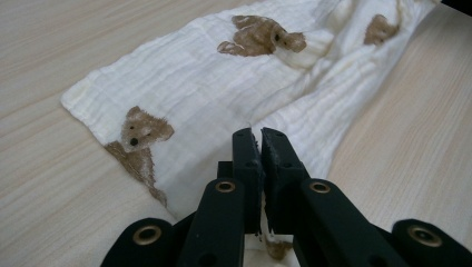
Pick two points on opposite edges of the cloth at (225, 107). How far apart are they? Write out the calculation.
Real size ≈ 24.7 cm
Edge pixels: (101, 143), (399, 58)
Size in the image = sqrt((399 - 101)^2 + (143 - 58)^2) = 310 px
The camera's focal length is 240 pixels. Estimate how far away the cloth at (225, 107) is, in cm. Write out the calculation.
Depth = focal length * real size / size in the image = 240 * 24.7 / 310 = 19.1 cm
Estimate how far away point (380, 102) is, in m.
0.195
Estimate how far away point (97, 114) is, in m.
0.166
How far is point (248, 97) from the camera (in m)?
0.186
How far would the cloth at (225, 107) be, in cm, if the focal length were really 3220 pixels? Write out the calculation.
Depth = focal length * real size / size in the image = 3220 * 24.7 / 310 = 256.6 cm
